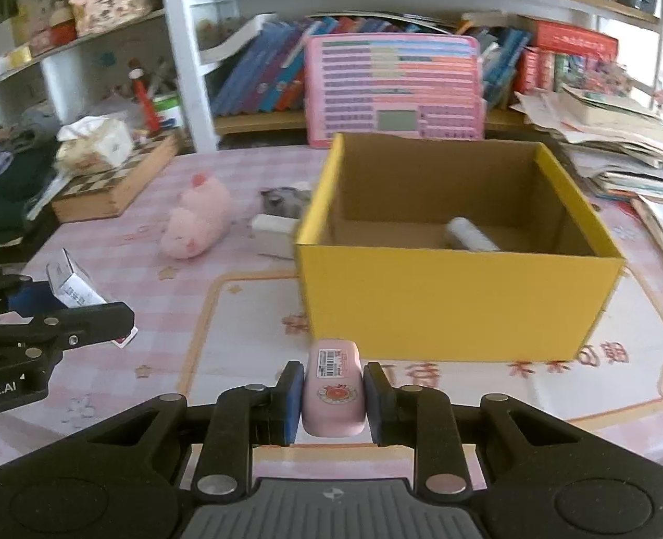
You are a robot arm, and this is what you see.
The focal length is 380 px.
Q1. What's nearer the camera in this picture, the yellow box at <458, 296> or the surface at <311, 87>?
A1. the yellow box at <458, 296>

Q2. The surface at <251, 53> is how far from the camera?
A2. 68.9 centimeters

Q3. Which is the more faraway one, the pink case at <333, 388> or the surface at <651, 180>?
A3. the surface at <651, 180>

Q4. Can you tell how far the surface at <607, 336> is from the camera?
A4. 31.6 centimeters

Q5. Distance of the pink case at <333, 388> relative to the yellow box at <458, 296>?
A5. 17.6 centimeters

